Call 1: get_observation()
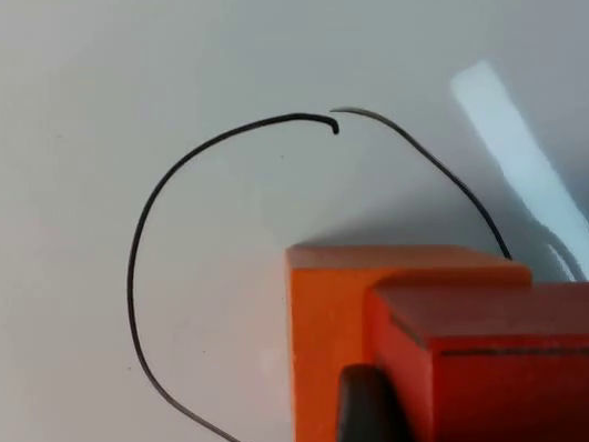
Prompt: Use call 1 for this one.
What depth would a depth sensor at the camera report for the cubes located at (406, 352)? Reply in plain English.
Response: Looks like 10.2 centimeters.

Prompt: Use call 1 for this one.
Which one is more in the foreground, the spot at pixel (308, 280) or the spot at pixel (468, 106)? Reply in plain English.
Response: The spot at pixel (308, 280) is nearer the lens.

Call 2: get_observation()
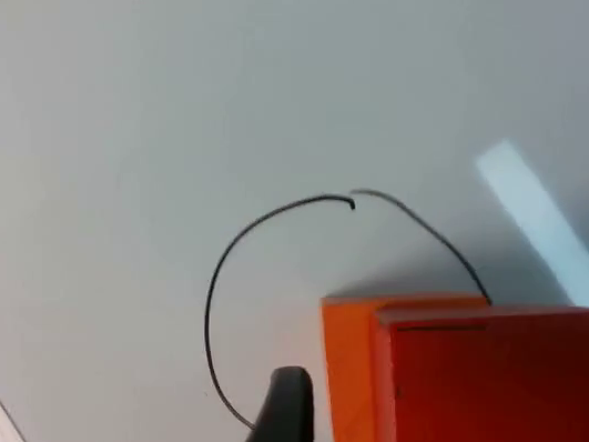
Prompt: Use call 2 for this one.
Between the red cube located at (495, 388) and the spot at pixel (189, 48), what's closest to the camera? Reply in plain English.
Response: Looks like the red cube located at (495, 388).

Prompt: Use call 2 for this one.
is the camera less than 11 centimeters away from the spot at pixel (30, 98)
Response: no

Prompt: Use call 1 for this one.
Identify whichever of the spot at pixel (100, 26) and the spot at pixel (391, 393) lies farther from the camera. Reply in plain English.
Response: The more distant is the spot at pixel (100, 26).

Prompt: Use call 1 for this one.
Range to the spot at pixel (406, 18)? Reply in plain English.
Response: 19.2 centimeters, roughly.

